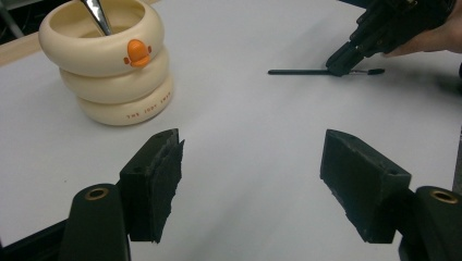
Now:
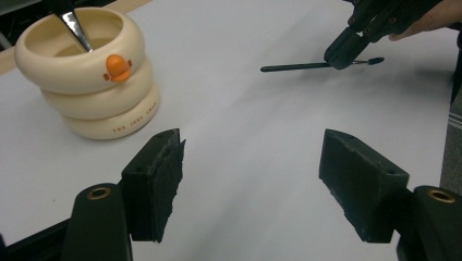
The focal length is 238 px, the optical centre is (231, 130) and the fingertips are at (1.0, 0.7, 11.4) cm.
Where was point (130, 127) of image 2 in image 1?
[143, 115]
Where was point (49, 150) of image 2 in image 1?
[63, 133]
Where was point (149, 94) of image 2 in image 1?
[164, 83]
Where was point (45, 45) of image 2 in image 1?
[67, 28]
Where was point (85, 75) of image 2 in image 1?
[106, 57]
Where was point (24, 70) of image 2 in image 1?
[47, 49]
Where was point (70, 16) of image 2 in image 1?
[94, 2]
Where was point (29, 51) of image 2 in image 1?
[54, 31]
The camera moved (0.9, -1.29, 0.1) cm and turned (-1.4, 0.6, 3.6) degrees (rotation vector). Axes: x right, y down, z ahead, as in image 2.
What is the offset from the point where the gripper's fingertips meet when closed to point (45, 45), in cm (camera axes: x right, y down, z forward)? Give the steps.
Match in image 1: (67, 28)
Lens distortion: small
Corrected for the turn = (67, 28) rotated by (1.4, -0.6, -3.6) degrees = (55, 31)
Parallax in y = 31 - 45 = -14 px
Pixels from centre = 31 - 130 = -99 px
Depth = (focal length * move down - pixels from centre * move ahead) / parallax = (238 * (-1.29) - (-99) * 0.1) / (-14) = (-307.02 - (-9.9)) / (-14) = -297.12 / (-14) = 21.2 cm
Right of the camera: about -16.8 cm
Down from the camera: about -7.8 cm
From the fingertips = (right, down, depth) - fingertips = (-16.8, -7.8, 21.2) - (1.0, 0.7, 11.4) = (-17.8, -8.5, 9.8) cm
Between the fingers? no
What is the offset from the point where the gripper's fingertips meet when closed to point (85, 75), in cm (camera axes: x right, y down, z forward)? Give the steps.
Match in image 1: (106, 57)
Lens distortion: small
Corrected for the turn = (106, 57) rotated by (1.4, -0.6, -3.6) degrees = (97, 58)
Parallax in y = 58 - 75 = -17 px
Pixels from centre = 58 - 130 = -72 px
Depth = (focal length * move down - pixels from centre * move ahead) / parallax = (238 * (-1.29) - (-72) * 0.1) / (-17) = (-307.02 - (-7.2)) / (-17) = -299.82 / (-17) = 17.6 cm
Right of the camera = (x - centre x) * depth / focal length = (85 - 231) * 17.6 / 238 = -10.8 cm
Down from the camera = (y - centre y) * depth / focal length = (75 - 130) * 17.6 / 238 = -4.1 cm
From the fingertips = (right, down, depth) - fingertips = (-10.8, -4.1, 17.6) - (1.0, 0.7, 11.4) = (-11.8, -4.8, 6.2) cm
Between the fingers? no
